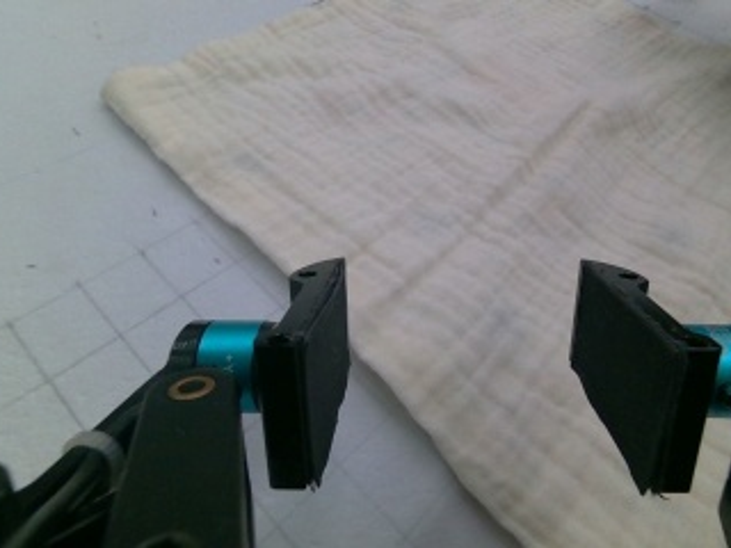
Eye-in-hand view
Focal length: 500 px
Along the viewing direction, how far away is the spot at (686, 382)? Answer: Approx. 2.6in.
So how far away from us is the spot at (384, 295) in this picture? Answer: Approx. 6.3in.
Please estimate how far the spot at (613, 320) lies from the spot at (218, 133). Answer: Approx. 6.8in.
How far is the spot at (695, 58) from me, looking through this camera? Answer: Approx. 10.7in.
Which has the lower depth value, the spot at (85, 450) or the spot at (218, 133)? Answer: The spot at (85, 450).
